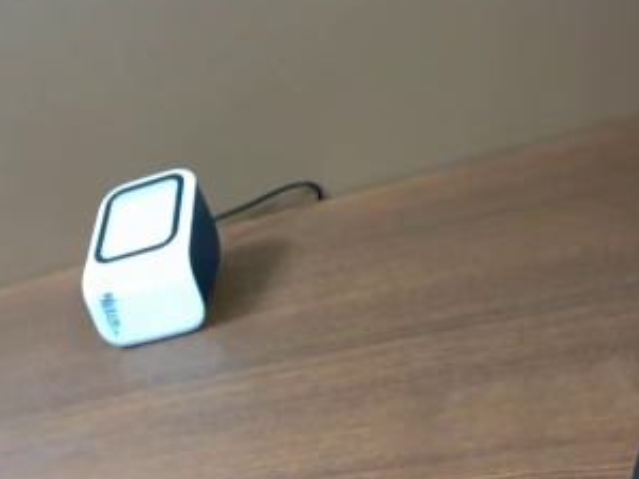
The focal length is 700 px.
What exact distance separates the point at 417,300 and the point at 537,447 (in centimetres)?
14.9

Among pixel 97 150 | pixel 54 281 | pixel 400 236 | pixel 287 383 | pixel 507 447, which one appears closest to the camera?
pixel 507 447

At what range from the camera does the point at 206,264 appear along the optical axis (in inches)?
21.34

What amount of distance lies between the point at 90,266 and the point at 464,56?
34.5 cm

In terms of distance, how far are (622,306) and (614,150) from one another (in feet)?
0.66

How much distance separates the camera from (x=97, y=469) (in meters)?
0.41

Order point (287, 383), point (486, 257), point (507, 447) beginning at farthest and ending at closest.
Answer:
1. point (486, 257)
2. point (287, 383)
3. point (507, 447)

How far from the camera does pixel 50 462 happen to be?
434 millimetres

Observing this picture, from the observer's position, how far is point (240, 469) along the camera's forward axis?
375 millimetres

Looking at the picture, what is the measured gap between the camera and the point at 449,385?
1.241ft

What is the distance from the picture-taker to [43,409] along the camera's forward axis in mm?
492

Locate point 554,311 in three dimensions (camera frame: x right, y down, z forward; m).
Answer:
(0.134, 0.041, 0.404)

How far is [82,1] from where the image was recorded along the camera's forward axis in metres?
0.57

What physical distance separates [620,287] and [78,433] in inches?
13.70

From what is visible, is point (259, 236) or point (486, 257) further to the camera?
point (259, 236)

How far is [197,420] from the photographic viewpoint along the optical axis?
424 mm

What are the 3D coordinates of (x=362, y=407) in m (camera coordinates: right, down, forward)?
(0.023, 0.092, 0.385)

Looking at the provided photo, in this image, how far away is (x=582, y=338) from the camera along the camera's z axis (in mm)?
375

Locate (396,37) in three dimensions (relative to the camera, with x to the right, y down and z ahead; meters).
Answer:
(0.063, -0.167, 0.571)

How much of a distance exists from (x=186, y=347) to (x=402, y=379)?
177mm

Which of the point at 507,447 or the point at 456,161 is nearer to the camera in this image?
the point at 507,447

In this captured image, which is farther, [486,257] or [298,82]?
[298,82]

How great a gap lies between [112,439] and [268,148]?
29.7 cm
